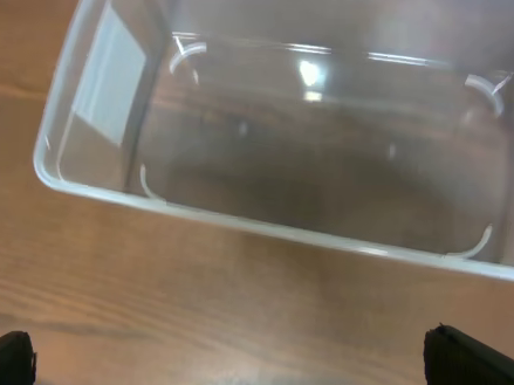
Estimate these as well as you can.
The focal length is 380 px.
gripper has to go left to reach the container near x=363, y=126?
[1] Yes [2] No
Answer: [2] No
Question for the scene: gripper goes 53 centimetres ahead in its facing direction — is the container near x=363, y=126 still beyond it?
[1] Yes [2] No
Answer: [2] No
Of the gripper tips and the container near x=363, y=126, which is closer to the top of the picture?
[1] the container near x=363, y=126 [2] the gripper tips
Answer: [1] the container near x=363, y=126
